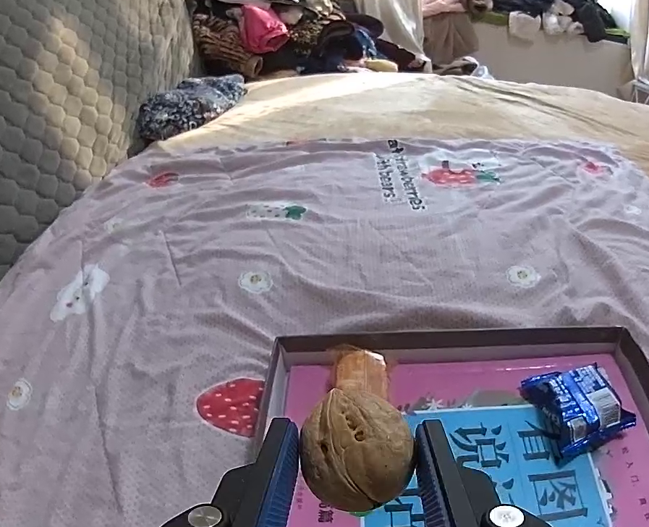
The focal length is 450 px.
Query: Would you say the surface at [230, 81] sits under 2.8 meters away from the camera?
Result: Yep
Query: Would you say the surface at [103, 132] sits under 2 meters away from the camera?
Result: Yep
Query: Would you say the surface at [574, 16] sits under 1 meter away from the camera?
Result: Nope
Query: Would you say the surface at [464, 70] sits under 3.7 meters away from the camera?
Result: Yep
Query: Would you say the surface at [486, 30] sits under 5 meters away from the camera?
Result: Yep
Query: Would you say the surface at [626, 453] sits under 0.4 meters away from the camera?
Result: Yep
